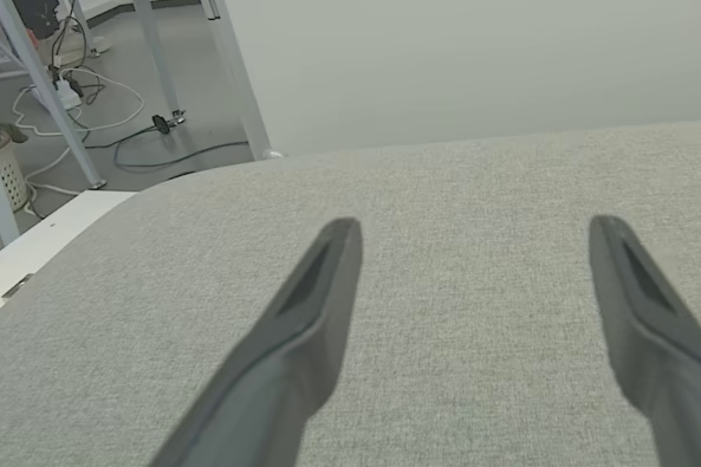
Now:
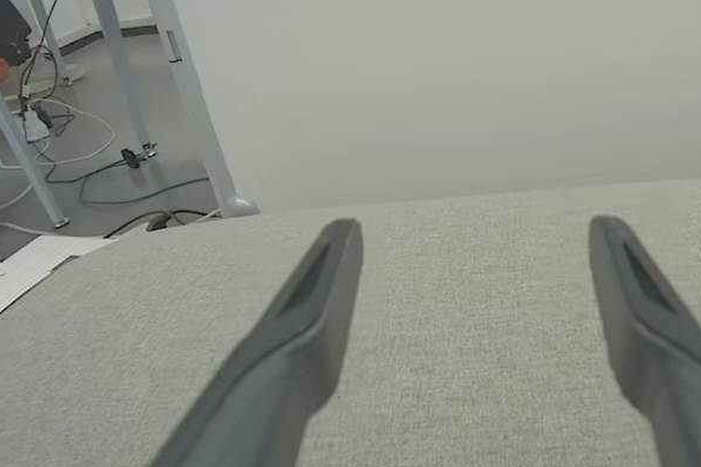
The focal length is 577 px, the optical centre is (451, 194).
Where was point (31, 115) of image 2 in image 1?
[63, 84]
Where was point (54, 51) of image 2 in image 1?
[83, 23]
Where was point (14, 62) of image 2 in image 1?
[43, 34]
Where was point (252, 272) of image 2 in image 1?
[298, 198]
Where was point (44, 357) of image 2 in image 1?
[117, 269]
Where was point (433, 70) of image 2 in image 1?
[457, 24]
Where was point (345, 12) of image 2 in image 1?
out of view
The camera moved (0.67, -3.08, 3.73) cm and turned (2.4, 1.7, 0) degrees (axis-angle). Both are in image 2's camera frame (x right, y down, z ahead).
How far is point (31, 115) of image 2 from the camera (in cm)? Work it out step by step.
In image 1: (63, 84)
Lens distortion: too large to triangulate
Depth by eye ~ 179.4 cm
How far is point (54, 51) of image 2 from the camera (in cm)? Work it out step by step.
In image 1: (83, 23)
Lens distortion: small
Corrected for the turn = (83, 23) rotated by (-2.4, -1.7, 0) degrees = (63, 46)
Disparity in x = 63 - 54 = 9 px, too small to triangulate
Depth by eye ~ 217.7 cm
